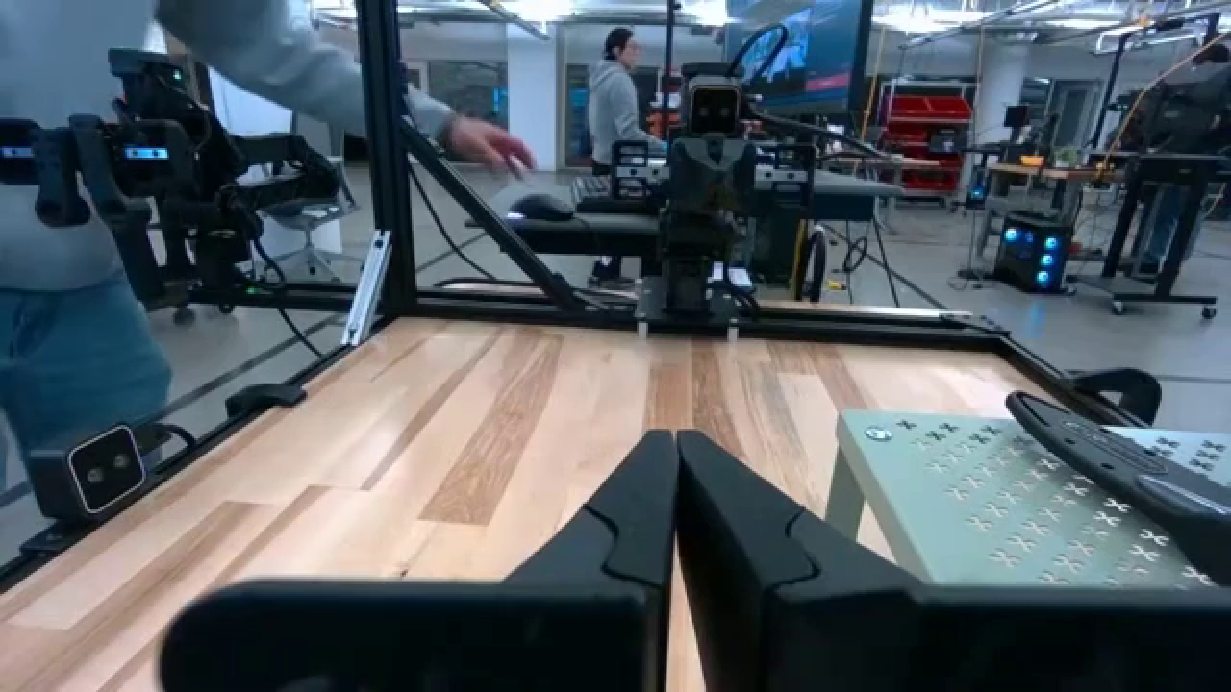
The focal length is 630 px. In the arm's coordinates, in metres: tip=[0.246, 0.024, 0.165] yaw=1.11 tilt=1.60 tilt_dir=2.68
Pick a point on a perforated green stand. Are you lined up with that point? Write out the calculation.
Perforated green stand: pixel (993, 518)
Going straight down, the gripper lands: below the picture
Error right in the picture ≈ 0.103 m
Error up in the picture ≈ 0.061 m
Picture right, in the arm's axes = (cos(yaw), sin(yaw)) = (cos(1.11), sin(1.11)) = (0.445, 0.896)
Picture up, in the arm's axes = (-sin(yaw), cos(yaw)) = (-0.896, 0.445)
Move = error right × picture right + error up × picture up = 0.103 × (0.445, 0.896) + 0.061 × (-0.896, 0.445) = (-0.009, 0.119) m
Target = tip + move = (0.246, 0.024) + (-0.009, 0.119) = (0.237, 0.143) m
Distance to move = √((-0.009)² + 0.119²) = 0.119 m
Lined up (within 0.02 m)? 0.119 ≥ 0.02, so no
